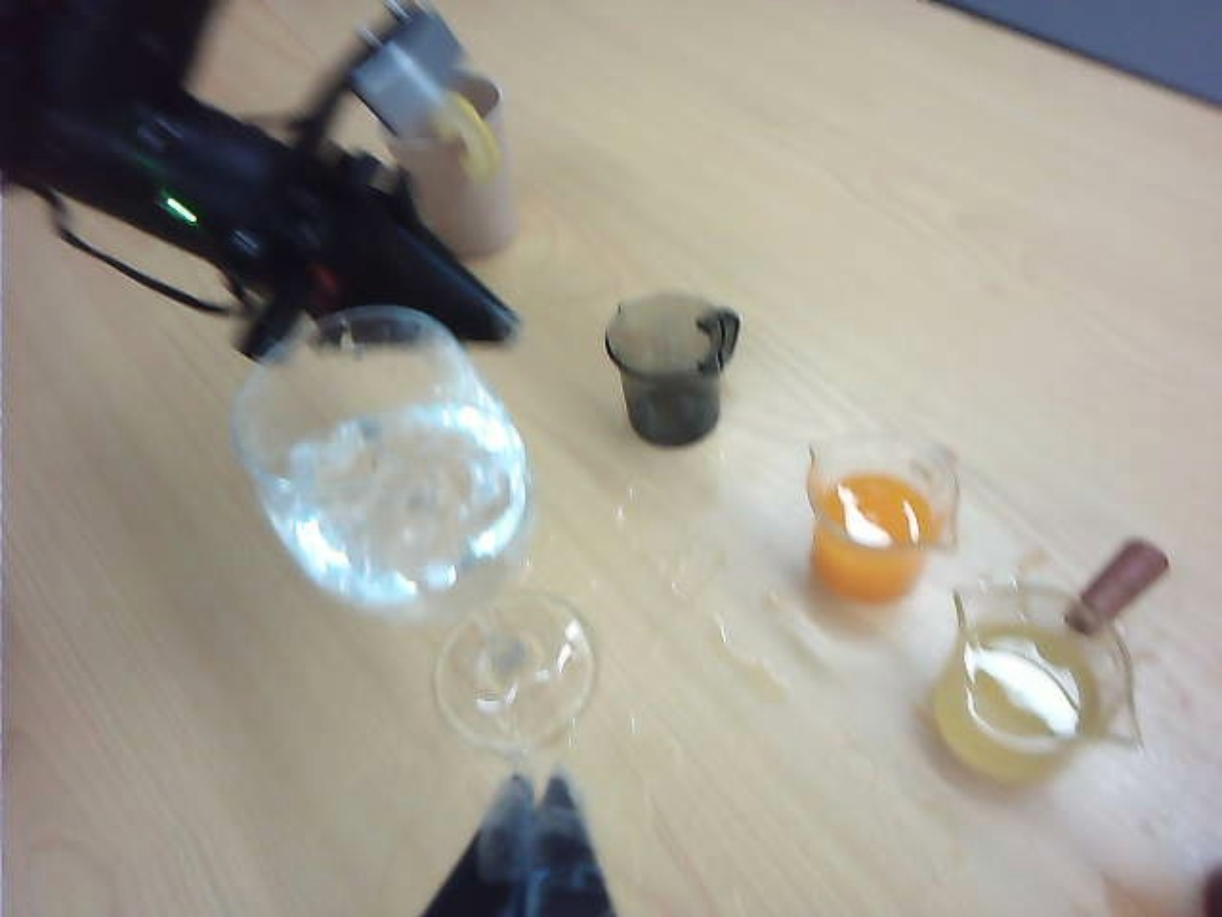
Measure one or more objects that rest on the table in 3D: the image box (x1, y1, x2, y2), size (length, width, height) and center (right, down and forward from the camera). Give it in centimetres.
1. glass cup with yellow liquid: [932, 543, 1167, 783], [8.6, 8.0, 4.6], [17.2, 8.2, 34.6] cm
2. glass cup with orange liquid: [808, 434, 959, 602], [9.8, 6.8, 5.1], [12.6, 1.5, 39.7] cm

